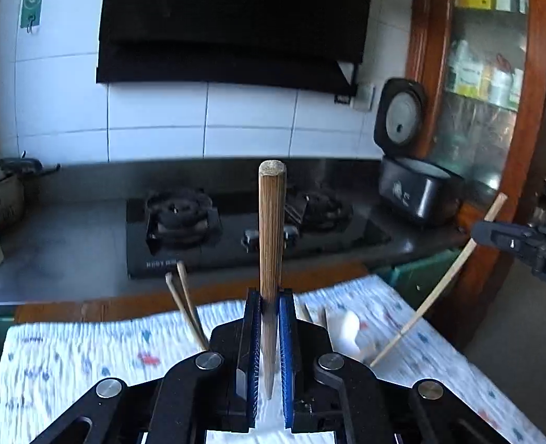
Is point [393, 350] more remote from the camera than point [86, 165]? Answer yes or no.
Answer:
no
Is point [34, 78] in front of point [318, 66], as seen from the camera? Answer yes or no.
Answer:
yes
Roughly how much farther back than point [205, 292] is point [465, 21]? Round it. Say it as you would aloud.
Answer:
thirty-two centimetres
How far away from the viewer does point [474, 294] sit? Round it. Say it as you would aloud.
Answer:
one hundred five centimetres
